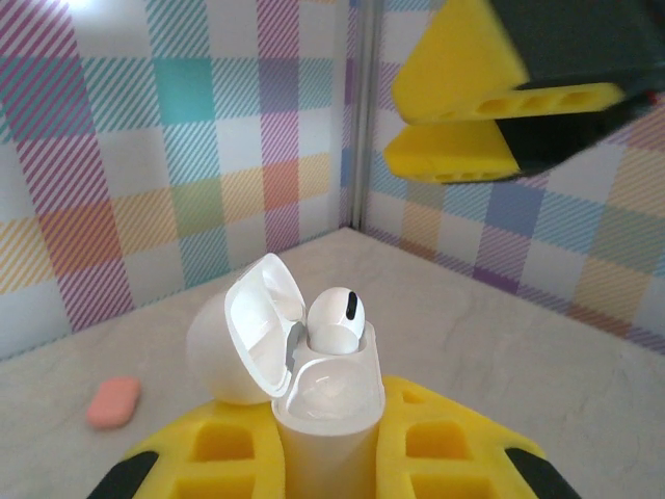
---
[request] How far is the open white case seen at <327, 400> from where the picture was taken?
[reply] ~76 mm
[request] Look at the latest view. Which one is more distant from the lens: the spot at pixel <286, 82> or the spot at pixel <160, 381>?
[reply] The spot at pixel <286, 82>
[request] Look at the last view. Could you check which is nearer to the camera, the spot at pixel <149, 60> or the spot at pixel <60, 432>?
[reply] The spot at pixel <60, 432>
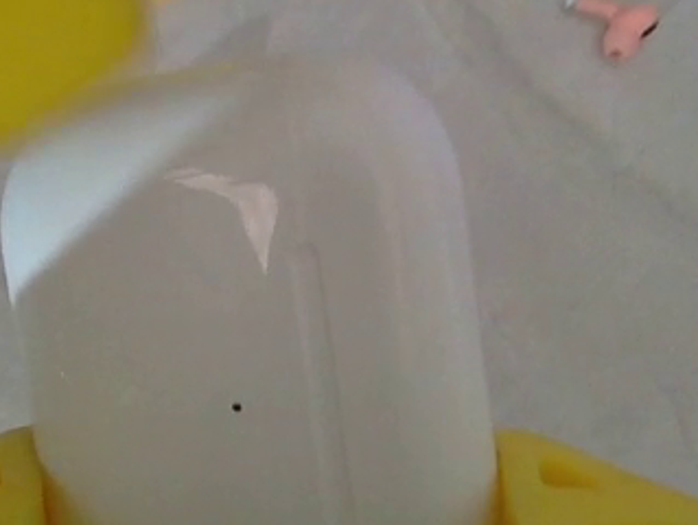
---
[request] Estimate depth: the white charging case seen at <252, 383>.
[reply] ~76 mm
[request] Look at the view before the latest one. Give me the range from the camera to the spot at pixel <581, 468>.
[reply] ~395 mm
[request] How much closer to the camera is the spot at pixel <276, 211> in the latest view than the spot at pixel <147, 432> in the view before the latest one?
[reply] 336 mm
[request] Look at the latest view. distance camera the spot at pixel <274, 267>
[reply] ~76 mm
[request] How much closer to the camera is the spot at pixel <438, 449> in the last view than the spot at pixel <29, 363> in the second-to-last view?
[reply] 419 mm
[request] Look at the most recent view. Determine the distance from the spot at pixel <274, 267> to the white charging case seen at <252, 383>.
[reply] ~10 mm
